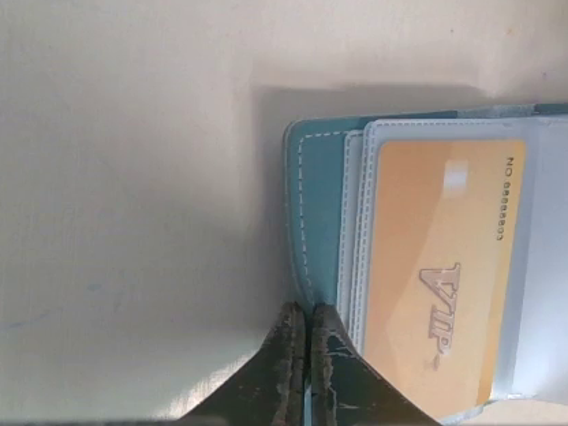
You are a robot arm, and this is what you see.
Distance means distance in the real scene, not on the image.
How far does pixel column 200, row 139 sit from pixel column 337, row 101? Around 39mm.
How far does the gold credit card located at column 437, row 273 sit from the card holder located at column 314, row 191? Around 49mm.
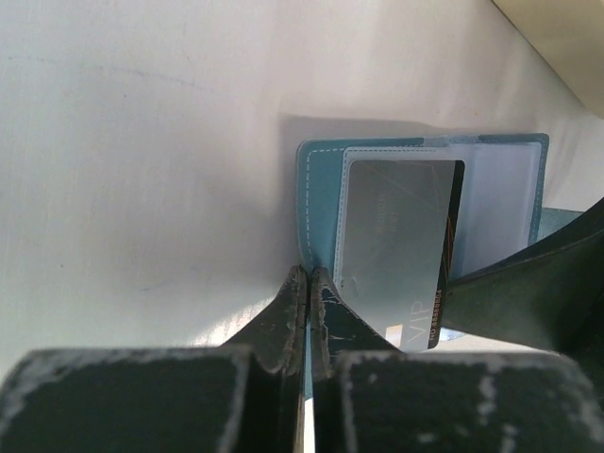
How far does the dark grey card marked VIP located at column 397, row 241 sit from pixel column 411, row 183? Around 24mm.
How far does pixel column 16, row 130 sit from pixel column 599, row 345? Around 227mm.
